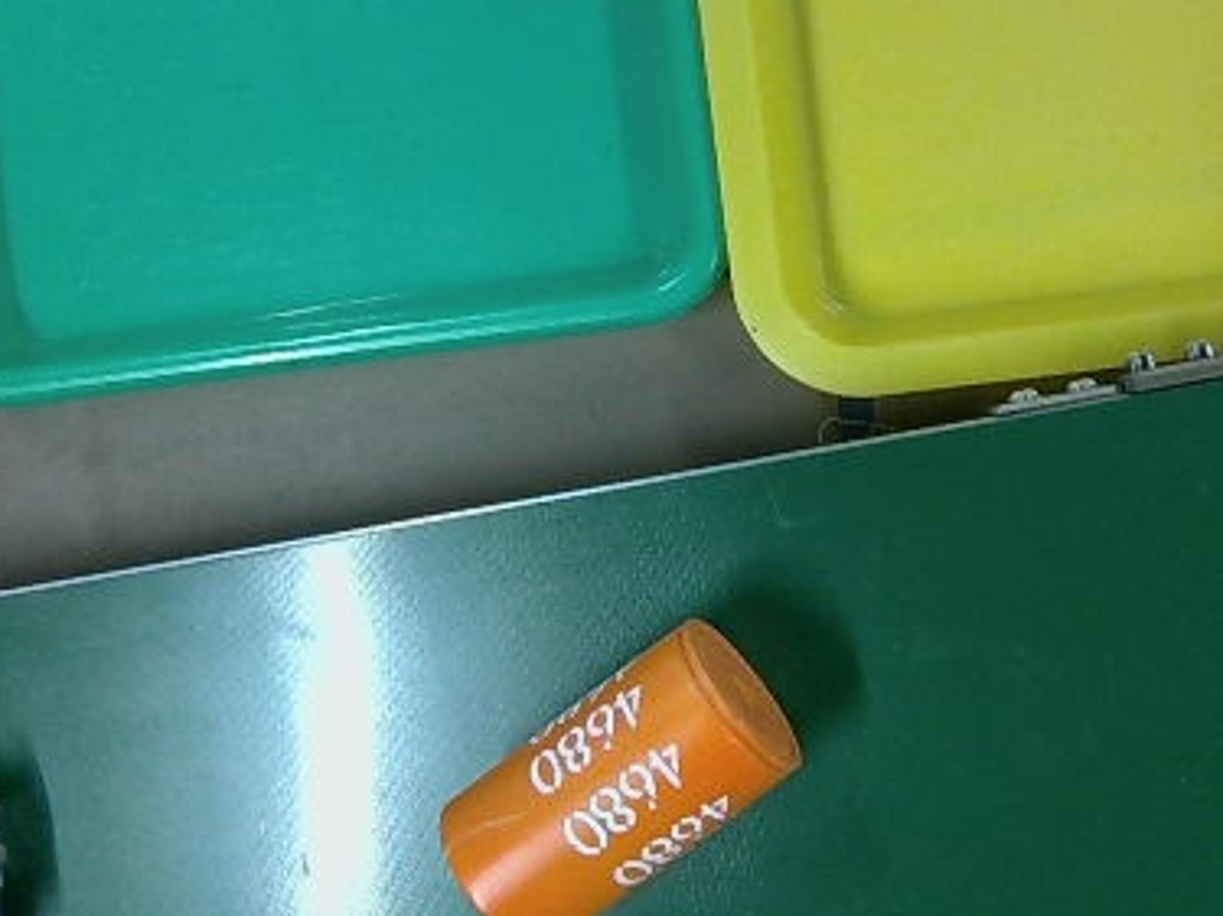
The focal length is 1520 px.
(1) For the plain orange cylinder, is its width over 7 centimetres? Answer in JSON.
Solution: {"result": false}
